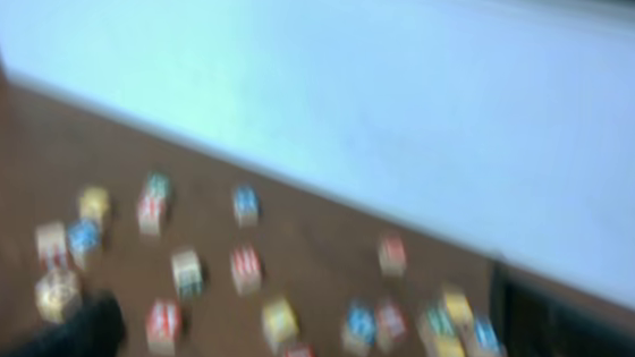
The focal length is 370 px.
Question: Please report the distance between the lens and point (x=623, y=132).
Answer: 479mm

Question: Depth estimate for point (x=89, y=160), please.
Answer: 625mm

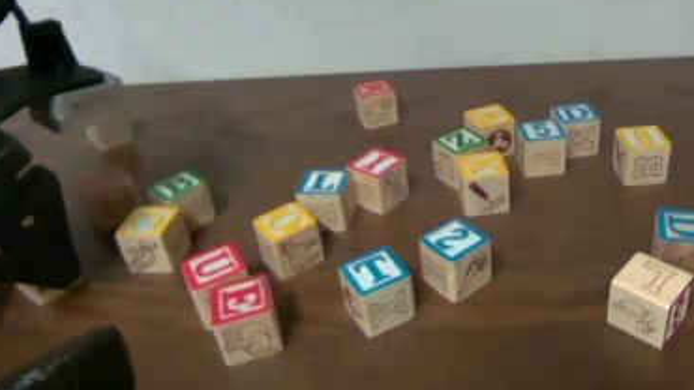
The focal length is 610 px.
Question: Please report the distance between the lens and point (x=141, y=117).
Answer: 606mm

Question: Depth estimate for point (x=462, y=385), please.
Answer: 294mm

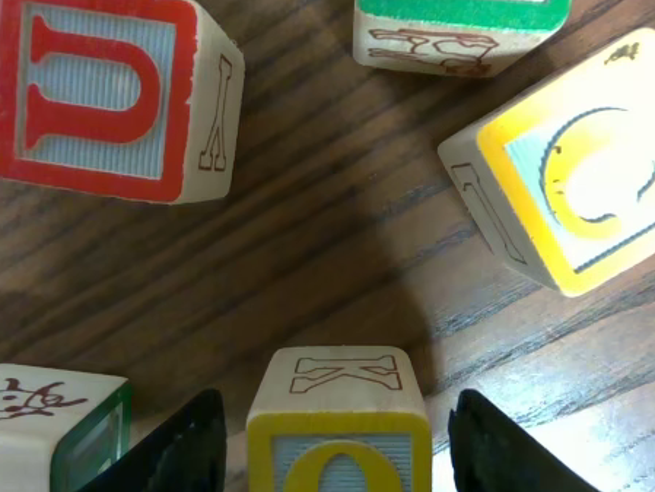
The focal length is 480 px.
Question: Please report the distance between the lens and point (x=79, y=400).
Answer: 94mm

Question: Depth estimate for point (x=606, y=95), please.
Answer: 66mm

